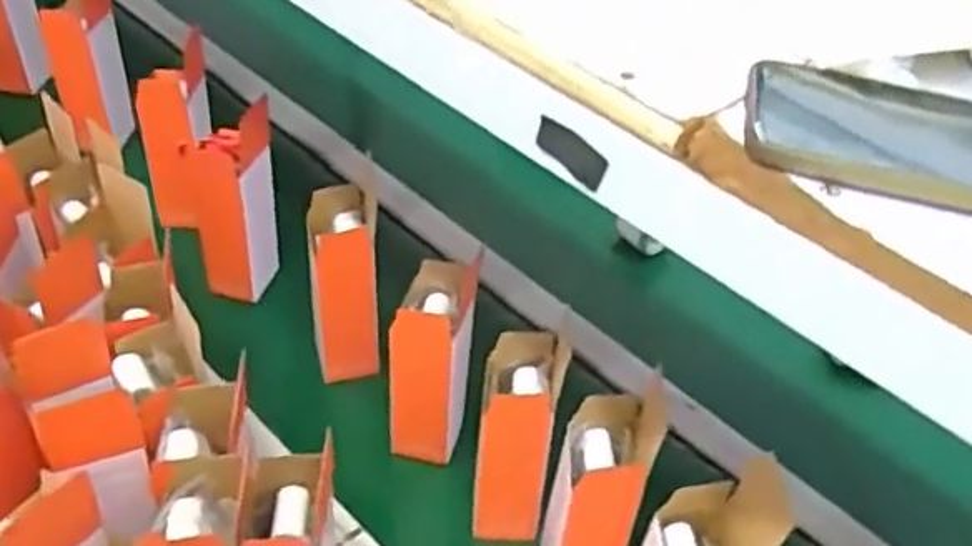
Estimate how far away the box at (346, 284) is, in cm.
94.3
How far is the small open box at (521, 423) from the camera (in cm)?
81.0
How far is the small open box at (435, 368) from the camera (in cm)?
86.3
